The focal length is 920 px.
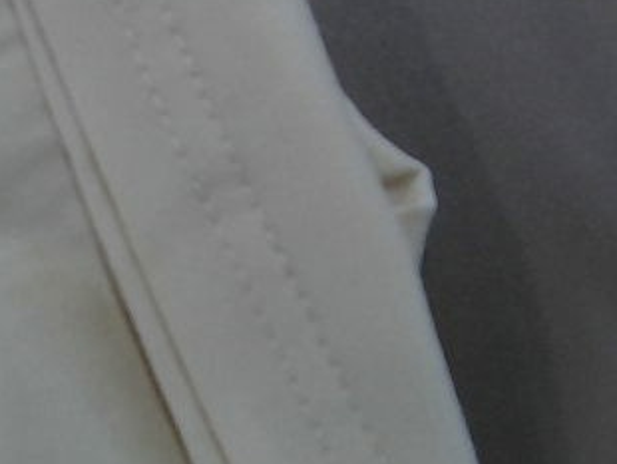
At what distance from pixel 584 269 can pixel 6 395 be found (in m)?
0.091

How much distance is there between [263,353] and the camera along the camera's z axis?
0.133 meters

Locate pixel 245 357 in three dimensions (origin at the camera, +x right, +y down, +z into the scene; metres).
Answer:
(-0.009, 0.018, 0.133)

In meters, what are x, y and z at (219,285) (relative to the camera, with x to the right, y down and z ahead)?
(-0.013, 0.008, 0.133)

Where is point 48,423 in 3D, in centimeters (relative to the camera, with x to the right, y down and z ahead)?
(-3.8, 2.8, 13.2)

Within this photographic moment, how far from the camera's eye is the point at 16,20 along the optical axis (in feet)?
0.437

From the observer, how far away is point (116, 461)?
0.436 feet

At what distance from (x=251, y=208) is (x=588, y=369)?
0.059 meters

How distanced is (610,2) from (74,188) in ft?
0.290

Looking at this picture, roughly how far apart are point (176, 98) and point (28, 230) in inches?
1.17

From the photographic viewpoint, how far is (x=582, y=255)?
148 mm

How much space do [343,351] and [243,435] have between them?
0.062ft

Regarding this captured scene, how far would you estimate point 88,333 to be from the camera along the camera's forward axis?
13.5 centimetres

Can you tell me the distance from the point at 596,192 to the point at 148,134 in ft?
0.232

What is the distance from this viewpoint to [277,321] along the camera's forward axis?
133mm

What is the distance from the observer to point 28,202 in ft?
0.442

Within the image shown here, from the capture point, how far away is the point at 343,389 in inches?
5.22

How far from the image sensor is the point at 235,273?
13.3 cm
